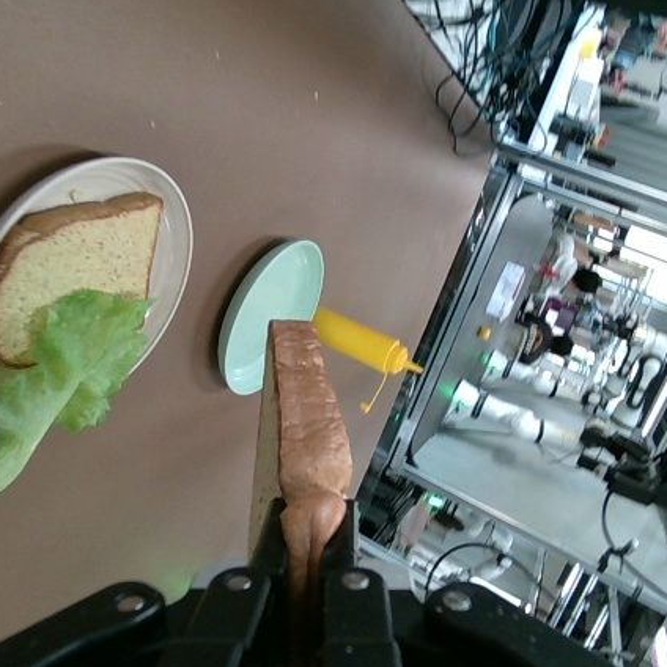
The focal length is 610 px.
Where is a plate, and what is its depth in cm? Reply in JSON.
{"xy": [279, 288], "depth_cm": 75.7}
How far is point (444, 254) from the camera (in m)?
1.573
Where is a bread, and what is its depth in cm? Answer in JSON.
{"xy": [58, 252], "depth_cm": 39.3}
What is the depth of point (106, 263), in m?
0.438
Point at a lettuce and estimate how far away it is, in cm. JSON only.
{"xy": [87, 339], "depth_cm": 42.7}
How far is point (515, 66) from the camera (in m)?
1.254
